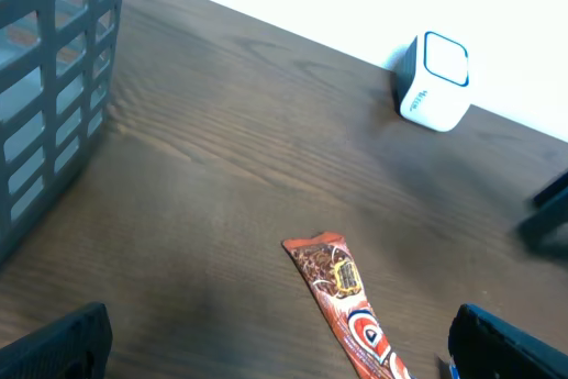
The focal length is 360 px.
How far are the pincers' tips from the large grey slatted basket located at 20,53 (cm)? 13.0 centimetres.
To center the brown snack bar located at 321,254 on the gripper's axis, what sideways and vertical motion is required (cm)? Right: 3.3 centimetres and down: 8.3 centimetres.
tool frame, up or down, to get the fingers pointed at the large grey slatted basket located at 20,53 Up.
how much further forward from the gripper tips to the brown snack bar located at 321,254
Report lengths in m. 0.152 metres.
